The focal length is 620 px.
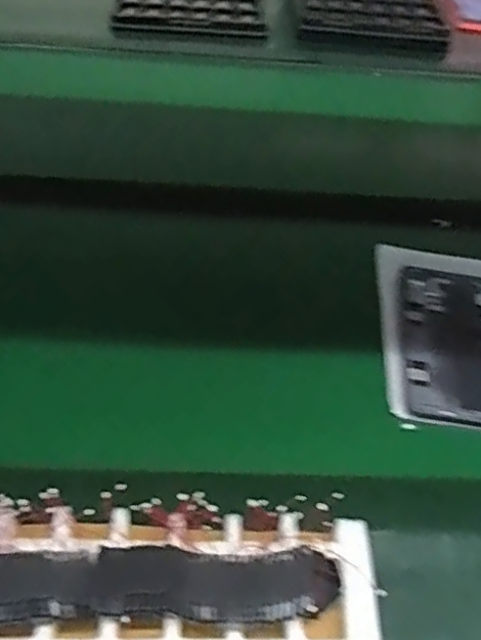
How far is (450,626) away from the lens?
371 mm

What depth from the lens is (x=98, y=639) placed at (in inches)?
12.99

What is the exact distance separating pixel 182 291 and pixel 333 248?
184mm

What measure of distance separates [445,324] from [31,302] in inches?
17.48

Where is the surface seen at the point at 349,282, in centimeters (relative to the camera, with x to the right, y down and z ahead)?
(12.6, -4.3, 72.4)

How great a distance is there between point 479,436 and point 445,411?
0.030 m

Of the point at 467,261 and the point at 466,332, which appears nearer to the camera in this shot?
the point at 466,332

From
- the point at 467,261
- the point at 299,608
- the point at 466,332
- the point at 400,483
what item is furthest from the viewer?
the point at 467,261

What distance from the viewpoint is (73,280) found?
706 mm

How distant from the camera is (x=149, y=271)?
2.379 ft

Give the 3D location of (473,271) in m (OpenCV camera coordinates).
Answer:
(0.222, -0.046, 0.598)

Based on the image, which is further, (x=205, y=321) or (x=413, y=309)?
(x=205, y=321)

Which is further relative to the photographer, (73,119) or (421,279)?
(73,119)

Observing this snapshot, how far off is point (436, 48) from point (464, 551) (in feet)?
2.576

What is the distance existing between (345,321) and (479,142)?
658mm

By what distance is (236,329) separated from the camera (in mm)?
771

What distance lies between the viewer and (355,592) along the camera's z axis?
1.160ft

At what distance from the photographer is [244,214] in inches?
27.47

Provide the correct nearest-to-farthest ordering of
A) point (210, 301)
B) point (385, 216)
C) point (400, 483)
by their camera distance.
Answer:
point (400, 483) → point (385, 216) → point (210, 301)

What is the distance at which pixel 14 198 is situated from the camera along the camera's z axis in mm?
637

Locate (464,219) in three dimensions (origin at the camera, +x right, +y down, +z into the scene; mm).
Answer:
(234, -105, 659)

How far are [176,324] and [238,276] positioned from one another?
99mm

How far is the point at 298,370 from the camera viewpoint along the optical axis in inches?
19.73
